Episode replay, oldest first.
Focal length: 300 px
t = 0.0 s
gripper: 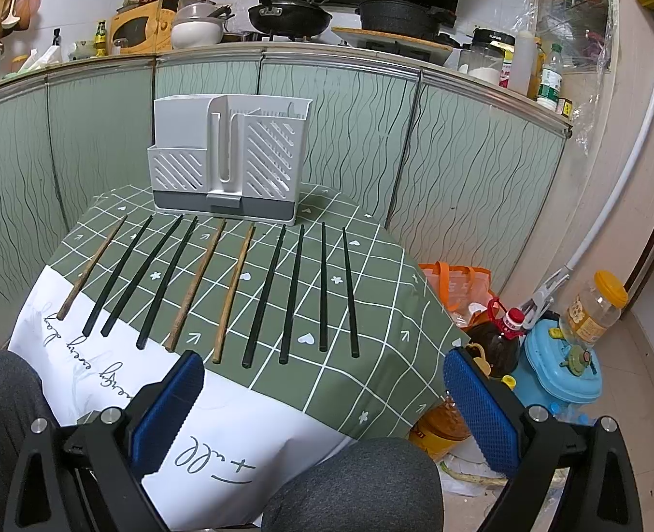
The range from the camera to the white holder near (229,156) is 379 millimeters.
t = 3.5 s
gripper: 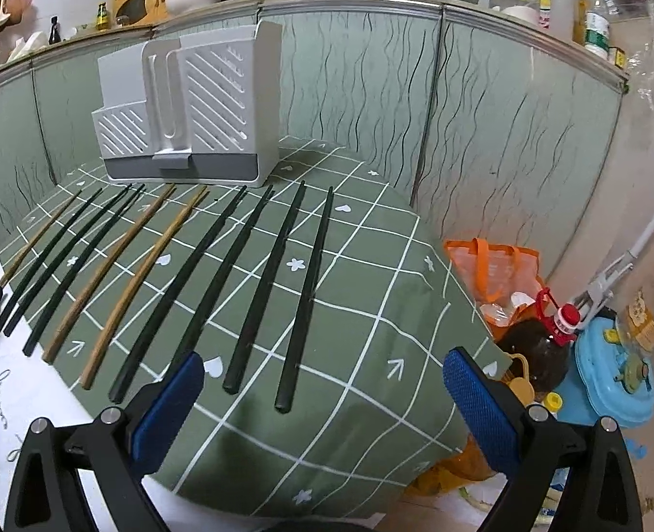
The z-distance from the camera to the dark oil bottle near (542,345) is 385 millimeters.
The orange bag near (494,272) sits 558 millimeters from the camera.
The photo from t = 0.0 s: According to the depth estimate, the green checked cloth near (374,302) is 329 millimeters from the camera.
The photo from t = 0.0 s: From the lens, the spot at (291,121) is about 350 millimeters away.
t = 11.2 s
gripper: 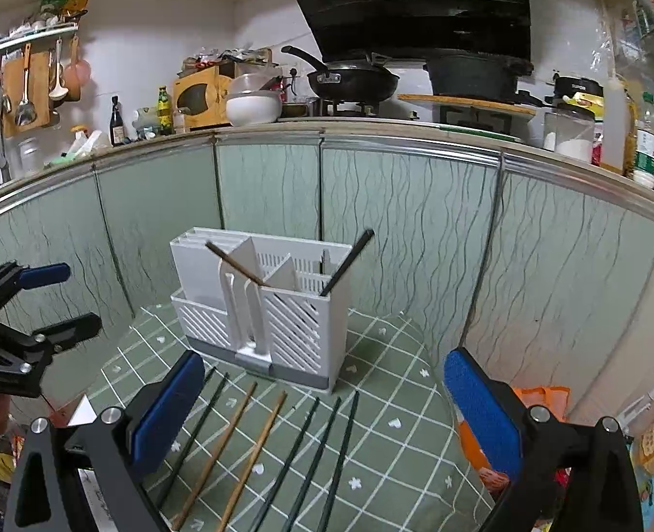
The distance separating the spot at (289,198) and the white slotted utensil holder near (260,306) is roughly 574 millimeters.
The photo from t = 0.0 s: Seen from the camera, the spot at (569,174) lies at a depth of 553 millimeters.
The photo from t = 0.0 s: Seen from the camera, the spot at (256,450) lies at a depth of 189 millimeters.
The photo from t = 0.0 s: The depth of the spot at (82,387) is 176 millimeters.
